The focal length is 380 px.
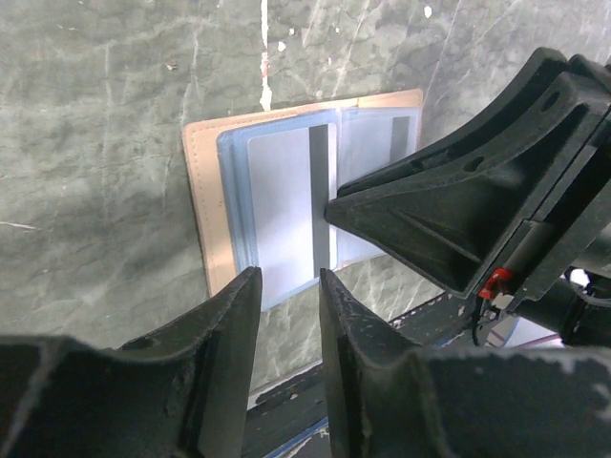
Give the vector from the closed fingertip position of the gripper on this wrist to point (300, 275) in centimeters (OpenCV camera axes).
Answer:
(-0.4, 0.6, 6.1)

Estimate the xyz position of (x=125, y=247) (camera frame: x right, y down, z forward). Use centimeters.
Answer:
(-7.5, 0.7, 15.6)

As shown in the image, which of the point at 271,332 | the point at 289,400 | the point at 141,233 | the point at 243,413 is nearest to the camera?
the point at 243,413

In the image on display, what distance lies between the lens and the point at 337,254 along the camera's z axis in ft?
0.738

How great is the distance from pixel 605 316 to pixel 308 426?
318 millimetres

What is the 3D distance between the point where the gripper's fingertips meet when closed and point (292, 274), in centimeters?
5.8

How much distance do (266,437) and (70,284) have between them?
17.2cm

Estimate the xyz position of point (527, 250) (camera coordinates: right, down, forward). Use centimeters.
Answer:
(9.4, 0.8, 15.6)

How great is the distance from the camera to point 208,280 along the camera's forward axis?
0.604 feet

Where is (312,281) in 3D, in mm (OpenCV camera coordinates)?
(5, 29, 218)

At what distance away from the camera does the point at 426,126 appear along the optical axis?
0.259 metres

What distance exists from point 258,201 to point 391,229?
6.8 cm

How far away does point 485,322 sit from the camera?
1.362 ft

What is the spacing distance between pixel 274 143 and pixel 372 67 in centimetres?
8.2

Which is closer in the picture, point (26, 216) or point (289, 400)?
point (26, 216)

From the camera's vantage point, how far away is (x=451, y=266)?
0.598 ft

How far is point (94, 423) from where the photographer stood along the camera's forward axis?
41 millimetres

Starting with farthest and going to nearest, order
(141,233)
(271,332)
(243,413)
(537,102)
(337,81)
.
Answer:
(271,332)
(337,81)
(141,233)
(537,102)
(243,413)

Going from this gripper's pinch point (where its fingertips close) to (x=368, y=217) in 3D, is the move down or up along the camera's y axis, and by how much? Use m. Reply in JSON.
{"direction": "up", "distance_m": 0.026}

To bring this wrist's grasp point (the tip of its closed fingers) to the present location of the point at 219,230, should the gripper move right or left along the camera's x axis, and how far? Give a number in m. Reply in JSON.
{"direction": "left", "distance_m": 0.042}

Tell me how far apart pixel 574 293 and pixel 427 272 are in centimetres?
33.2

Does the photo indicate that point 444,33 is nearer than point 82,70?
No

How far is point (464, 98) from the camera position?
0.278 meters

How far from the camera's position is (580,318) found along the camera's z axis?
1.278ft

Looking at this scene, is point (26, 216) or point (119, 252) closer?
point (26, 216)

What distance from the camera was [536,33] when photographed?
1.036 ft

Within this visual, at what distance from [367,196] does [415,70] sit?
0.348ft
